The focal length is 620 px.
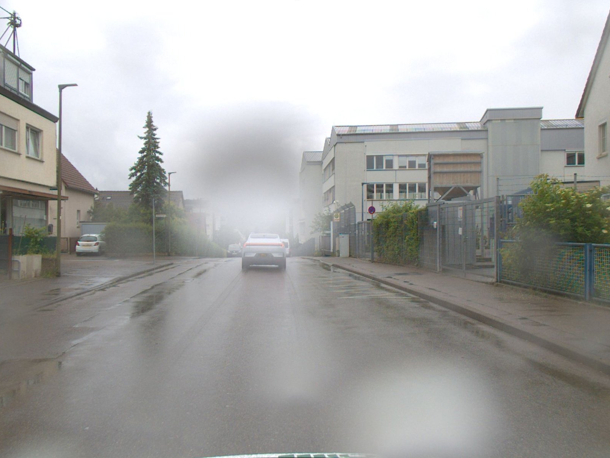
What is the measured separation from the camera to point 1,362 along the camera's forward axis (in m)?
7.59

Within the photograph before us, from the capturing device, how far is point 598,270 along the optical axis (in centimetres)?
1156

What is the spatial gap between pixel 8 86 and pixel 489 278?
21239 millimetres

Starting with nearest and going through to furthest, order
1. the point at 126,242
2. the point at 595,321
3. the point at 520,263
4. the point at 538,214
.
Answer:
the point at 595,321
the point at 538,214
the point at 520,263
the point at 126,242

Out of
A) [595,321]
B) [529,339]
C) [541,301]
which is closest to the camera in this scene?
[529,339]

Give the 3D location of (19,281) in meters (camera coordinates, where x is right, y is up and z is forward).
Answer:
(-8.57, -1.50, 18.34)

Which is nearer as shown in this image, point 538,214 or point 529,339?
point 529,339

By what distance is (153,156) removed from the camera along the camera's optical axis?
50.4 metres

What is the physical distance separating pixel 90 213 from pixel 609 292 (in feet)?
164

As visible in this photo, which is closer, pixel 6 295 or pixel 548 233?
pixel 548 233

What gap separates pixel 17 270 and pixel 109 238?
26737 mm

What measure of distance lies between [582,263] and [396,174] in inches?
2368

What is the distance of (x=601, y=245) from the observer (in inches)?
509

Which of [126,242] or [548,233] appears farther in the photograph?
[126,242]

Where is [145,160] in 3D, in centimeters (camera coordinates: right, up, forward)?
(-1302, 536, 5009)

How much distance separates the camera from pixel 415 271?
2268cm

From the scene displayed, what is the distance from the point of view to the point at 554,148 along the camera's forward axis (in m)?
69.9

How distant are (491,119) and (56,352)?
224 ft

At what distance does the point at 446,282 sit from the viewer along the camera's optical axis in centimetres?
1770

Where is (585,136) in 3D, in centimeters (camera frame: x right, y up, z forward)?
(1415, 444, 3126)

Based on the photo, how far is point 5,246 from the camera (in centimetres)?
1857

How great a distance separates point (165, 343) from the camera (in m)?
8.45

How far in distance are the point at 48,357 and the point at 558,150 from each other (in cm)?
7050
